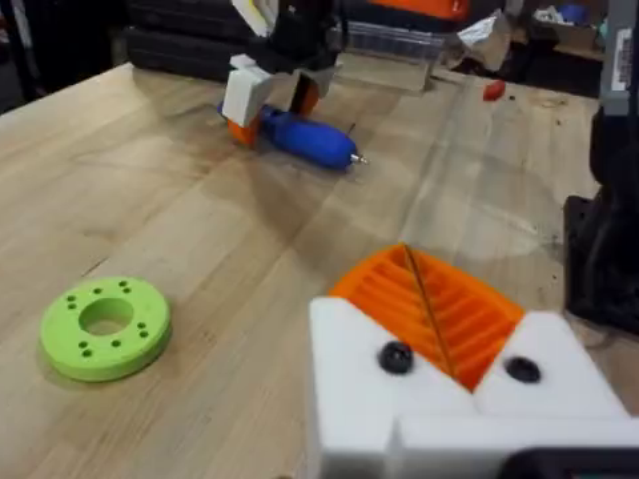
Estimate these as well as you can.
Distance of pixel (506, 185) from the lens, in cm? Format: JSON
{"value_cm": 59.8}

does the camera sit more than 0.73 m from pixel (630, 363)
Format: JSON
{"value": false}

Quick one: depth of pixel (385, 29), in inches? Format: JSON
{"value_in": 31.1}

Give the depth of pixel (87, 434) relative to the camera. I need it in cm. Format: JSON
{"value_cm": 29.1}

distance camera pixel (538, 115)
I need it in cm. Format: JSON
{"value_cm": 79.1}

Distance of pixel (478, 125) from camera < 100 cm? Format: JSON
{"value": true}

